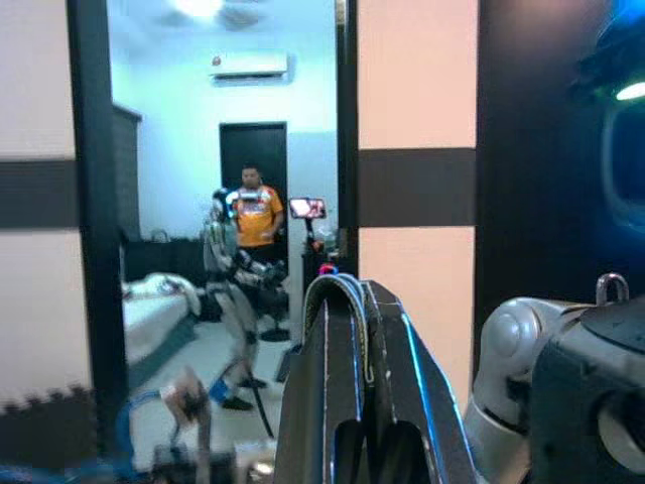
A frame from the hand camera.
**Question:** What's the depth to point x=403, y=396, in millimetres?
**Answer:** 68 mm

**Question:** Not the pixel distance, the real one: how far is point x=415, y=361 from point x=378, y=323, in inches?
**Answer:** 0.5 in

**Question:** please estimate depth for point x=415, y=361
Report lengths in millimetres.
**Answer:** 75 mm

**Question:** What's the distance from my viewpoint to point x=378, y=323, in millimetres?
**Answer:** 84 mm

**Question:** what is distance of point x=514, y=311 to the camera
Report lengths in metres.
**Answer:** 0.292 m

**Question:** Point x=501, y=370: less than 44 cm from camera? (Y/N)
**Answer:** Y

